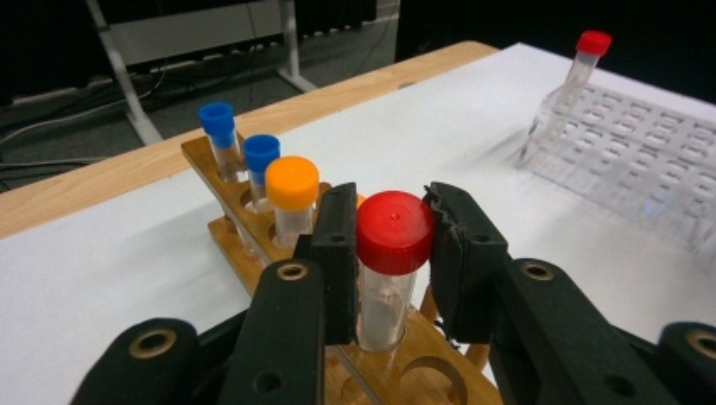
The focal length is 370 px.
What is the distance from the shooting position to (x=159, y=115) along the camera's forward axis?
1.573 metres

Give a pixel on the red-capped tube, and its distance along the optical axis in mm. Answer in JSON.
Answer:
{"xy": [392, 253], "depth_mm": 87}

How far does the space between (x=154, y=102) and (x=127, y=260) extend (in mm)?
1668

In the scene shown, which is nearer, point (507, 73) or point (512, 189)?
point (512, 189)

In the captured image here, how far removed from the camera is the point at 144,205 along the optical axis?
0.301 metres

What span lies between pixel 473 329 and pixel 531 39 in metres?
1.305

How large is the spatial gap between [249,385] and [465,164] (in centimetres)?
34.4

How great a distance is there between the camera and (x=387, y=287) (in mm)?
95

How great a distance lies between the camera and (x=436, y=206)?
0.093 metres

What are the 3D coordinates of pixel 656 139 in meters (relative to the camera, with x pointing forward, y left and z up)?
(0.283, -0.234, 0.049)

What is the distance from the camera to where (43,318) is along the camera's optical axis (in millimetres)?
229

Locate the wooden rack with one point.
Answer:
[254,253]

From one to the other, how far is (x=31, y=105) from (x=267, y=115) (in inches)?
69.84

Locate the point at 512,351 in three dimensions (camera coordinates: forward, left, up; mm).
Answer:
(71, -31, -29)

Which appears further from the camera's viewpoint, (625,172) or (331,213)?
(625,172)

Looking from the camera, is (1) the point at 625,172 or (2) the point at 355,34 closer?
(1) the point at 625,172

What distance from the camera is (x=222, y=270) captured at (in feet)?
0.851

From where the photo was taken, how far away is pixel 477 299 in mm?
78

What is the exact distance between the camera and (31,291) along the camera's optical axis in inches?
9.61
